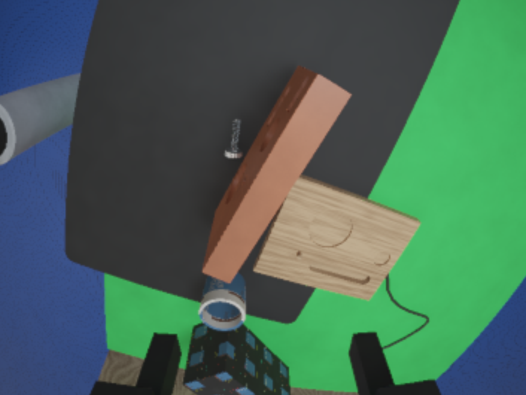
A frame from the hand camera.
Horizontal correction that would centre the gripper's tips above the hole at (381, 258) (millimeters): 231 millimeters
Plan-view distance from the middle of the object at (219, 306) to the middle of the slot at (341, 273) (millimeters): 161 millimeters
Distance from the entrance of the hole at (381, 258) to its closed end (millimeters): 4 millimeters
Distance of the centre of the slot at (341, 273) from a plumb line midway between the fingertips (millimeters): 215 millimeters
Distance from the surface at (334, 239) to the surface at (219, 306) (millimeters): 185 millimeters
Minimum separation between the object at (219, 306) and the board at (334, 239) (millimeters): 24 millimeters
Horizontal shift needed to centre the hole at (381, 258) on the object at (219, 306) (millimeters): 220 millimeters
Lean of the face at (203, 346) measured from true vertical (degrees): 0 degrees
